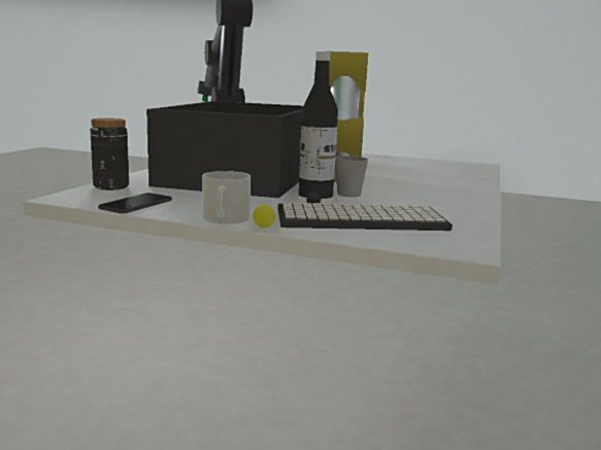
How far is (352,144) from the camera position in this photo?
140.0 cm

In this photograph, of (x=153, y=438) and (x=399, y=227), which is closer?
(x=399, y=227)

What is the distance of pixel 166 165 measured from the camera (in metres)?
1.260

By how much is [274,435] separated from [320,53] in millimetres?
1109

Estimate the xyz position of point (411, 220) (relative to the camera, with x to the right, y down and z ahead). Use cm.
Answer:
(19.6, -0.8, 102.2)

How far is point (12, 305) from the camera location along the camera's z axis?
2506 mm

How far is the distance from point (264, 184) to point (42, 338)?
4.784 feet

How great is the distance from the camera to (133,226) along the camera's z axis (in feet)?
3.396

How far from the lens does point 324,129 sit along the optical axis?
1.194 m

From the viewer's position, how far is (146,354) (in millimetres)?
2136

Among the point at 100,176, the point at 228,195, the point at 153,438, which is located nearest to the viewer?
the point at 228,195

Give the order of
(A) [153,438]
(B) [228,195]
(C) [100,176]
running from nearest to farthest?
(B) [228,195] < (C) [100,176] < (A) [153,438]

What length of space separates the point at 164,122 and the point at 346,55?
498mm

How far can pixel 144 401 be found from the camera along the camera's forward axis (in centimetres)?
184.3

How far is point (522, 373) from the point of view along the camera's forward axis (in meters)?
2.134

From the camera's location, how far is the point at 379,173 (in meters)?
1.571

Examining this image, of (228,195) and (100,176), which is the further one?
(100,176)

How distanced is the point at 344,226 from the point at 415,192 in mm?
399

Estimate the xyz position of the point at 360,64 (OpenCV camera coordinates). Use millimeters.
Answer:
(147, -396, 1428)

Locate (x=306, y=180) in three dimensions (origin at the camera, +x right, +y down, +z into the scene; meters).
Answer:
(0.013, -0.094, 1.228)

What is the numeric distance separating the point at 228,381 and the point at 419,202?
3.505 ft

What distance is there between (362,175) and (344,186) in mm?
45
